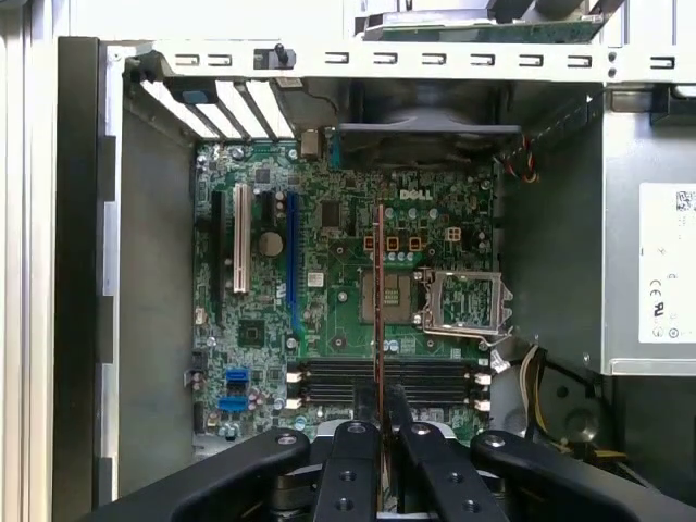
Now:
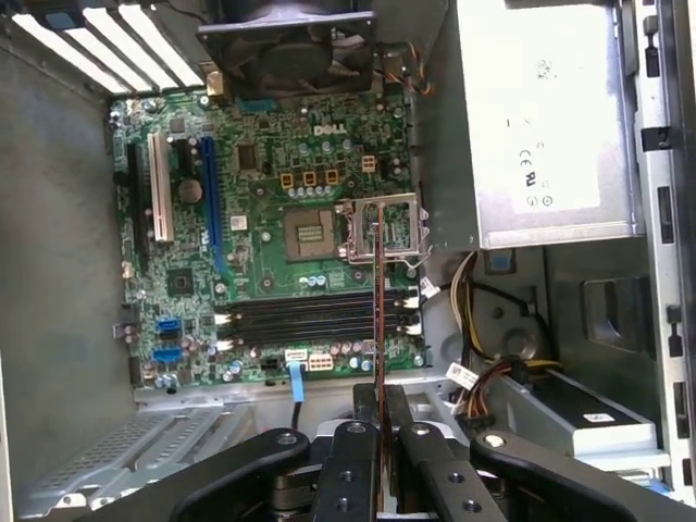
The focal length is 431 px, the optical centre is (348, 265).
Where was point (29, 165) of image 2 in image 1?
[134, 223]
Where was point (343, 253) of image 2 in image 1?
[417, 320]
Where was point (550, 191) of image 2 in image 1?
[677, 324]
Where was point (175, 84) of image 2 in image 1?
[266, 135]
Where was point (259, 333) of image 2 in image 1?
[326, 392]
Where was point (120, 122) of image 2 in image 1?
[205, 166]
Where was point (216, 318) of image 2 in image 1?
[287, 375]
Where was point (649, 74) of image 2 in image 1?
out of view
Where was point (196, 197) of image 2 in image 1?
[276, 251]
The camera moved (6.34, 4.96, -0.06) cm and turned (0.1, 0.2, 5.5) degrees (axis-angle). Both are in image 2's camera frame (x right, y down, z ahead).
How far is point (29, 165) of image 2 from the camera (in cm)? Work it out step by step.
In image 1: (134, 223)
Lens distortion: small
With the camera's turn undone = (134, 223) rotated by (-0.1, -0.2, -5.5) degrees = (129, 244)
Disparity in x = 129 - 29 = 100 px
Pixels from centre = 129 - 348 = -219 px
Depth = (focal length * move right - pixels from centre * move ahead) / disparity = (431 * 6.34 - (-219) * (-0.06)) / 100 = (2732.54 - 13.14) / 100 = 2719.4 / 100 = 27.2 cm
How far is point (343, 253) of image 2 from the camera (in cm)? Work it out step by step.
In image 1: (417, 320)
Lens distortion: small
With the camera's turn undone = (417, 320) rotated by (-0.1, -0.2, -5.5) degrees = (420, 314)
Disparity in x = 420 - 343 = 77 px
Pixels from centre = 420 - 348 = 72 px
Depth = (focal length * move right - pixels from centre * move ahead) / disparity = (431 * 6.34 - 72 * (-0.06)) / 77 = (2732.54 - (-4.32)) / 77 = 2736.86 / 77 = 35.5 cm
